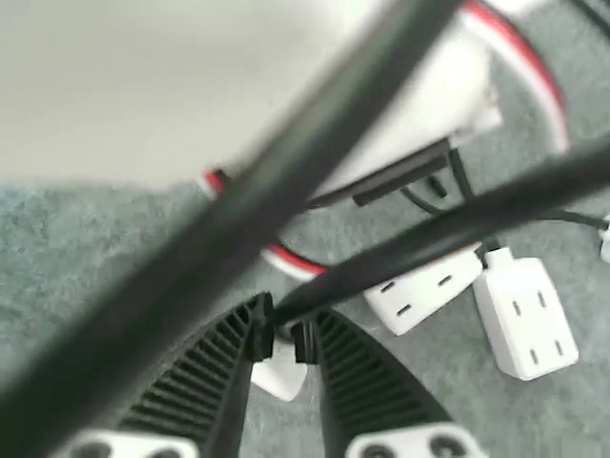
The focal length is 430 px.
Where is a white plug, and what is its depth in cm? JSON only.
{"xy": [526, 324], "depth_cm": 18.7}
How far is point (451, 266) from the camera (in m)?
0.182
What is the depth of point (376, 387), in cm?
9.1
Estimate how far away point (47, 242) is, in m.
0.184
